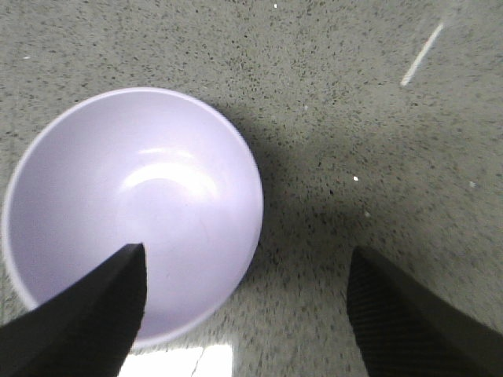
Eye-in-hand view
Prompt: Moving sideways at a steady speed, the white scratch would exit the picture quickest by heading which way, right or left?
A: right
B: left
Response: A

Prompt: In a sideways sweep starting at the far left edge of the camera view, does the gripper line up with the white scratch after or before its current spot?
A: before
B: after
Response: B

